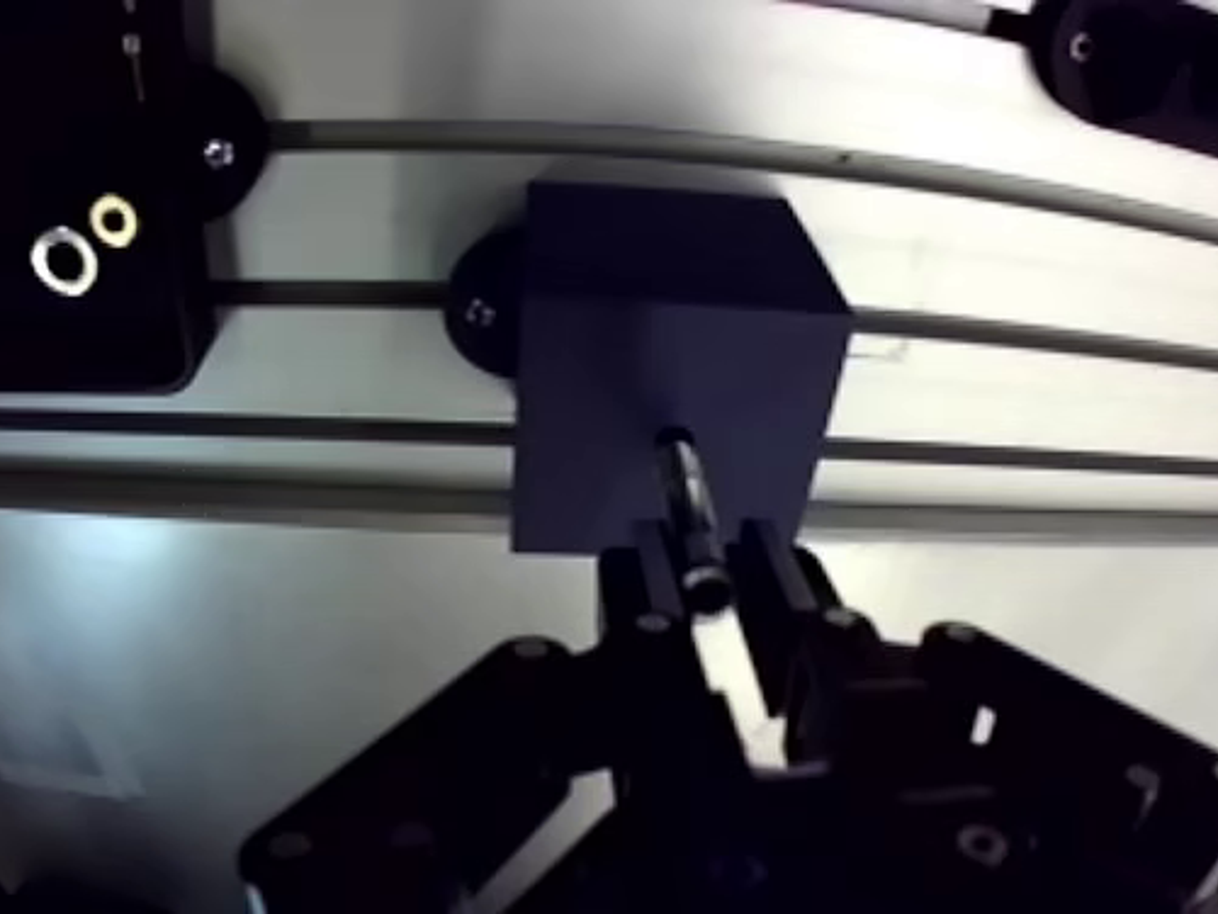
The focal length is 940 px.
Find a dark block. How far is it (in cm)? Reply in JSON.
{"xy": [684, 305], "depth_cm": 19.7}
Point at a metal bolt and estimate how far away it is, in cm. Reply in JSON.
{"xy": [220, 147], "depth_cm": 23.0}
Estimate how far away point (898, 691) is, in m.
0.109
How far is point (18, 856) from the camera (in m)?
0.489
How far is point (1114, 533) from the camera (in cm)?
32.4
